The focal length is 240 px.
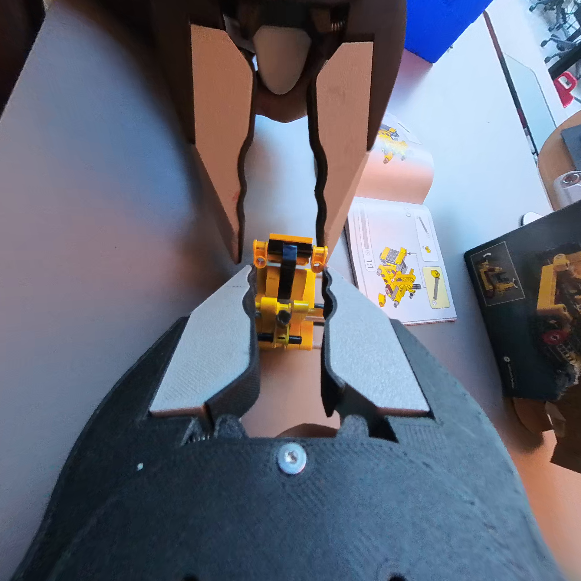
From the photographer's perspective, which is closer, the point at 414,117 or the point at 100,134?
the point at 100,134

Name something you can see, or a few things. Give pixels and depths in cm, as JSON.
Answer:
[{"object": "blue bin", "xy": [440, 25], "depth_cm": 30.5}, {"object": "grey table", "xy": [94, 220], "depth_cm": 14.7}]

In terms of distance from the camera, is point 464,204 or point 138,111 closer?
point 138,111

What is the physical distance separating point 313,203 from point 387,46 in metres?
0.111

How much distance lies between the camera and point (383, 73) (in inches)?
4.19

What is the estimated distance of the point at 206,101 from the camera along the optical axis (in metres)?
0.105

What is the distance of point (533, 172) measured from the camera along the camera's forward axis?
1.181ft

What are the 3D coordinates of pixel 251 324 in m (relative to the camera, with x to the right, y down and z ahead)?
(-0.015, 0.013, 0.090)

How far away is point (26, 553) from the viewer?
0.336ft

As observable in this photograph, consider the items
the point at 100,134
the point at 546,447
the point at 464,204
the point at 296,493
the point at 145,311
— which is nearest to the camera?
the point at 296,493

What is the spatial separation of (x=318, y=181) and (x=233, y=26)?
75mm

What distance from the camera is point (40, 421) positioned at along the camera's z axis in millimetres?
115

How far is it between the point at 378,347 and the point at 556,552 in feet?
0.920

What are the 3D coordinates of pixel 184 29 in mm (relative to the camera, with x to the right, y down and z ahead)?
(-41, -102, 95)

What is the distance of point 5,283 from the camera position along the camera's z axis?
0.125 metres

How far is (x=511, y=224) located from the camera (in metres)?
0.302

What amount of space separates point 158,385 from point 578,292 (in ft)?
0.875

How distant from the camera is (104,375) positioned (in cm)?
12.9
